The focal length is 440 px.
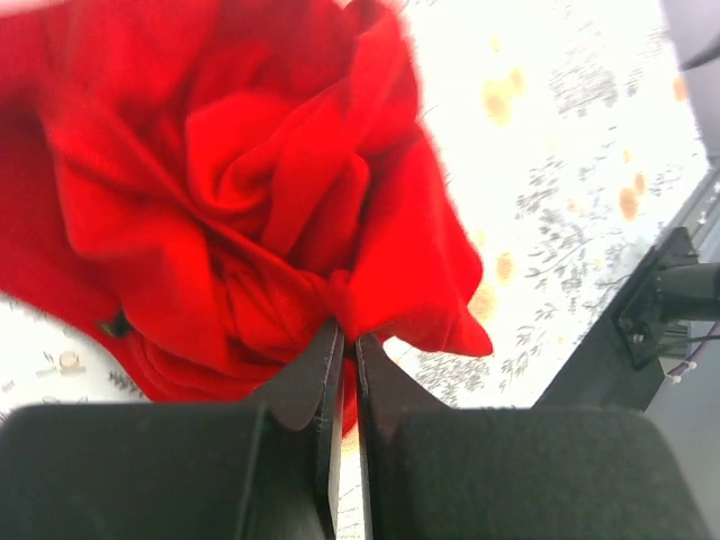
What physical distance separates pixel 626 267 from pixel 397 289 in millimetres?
432

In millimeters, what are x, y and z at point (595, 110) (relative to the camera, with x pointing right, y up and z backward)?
(257, 172, -459)

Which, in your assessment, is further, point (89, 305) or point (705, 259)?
point (705, 259)

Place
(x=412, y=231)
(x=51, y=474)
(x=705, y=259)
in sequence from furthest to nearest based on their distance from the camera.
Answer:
(x=705, y=259)
(x=412, y=231)
(x=51, y=474)

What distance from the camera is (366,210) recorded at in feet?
0.532

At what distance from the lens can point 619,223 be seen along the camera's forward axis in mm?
470

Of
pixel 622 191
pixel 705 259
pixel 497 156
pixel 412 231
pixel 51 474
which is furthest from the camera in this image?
pixel 705 259

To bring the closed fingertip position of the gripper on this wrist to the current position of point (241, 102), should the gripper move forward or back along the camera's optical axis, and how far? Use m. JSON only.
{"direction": "forward", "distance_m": 0.023}

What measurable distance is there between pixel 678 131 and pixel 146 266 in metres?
0.661

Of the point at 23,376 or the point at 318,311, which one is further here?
the point at 23,376

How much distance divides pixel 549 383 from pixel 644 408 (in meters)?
0.170

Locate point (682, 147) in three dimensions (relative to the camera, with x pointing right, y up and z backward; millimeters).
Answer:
(427, 163, -562)

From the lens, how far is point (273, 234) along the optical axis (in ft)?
0.518

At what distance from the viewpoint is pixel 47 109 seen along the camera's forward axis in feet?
0.557

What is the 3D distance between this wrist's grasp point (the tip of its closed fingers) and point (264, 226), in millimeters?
48

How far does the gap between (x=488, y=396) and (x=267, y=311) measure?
249mm

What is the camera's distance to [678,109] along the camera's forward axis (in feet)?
1.852

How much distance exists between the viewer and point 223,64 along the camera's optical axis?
0.193 metres

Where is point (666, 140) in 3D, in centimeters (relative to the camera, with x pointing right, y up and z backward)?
(39.1, 16.6, -54.0)

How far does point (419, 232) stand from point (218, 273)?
7.9 cm

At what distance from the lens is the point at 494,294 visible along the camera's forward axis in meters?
0.359

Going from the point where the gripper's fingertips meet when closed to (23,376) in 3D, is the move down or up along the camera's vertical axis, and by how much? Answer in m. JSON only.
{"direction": "down", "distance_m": 0.028}

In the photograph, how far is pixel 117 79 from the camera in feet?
0.570

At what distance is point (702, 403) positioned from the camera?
1.787 feet

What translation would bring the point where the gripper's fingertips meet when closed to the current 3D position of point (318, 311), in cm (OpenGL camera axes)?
(-1.0, 0.5, -0.5)

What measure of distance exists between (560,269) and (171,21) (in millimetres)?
368
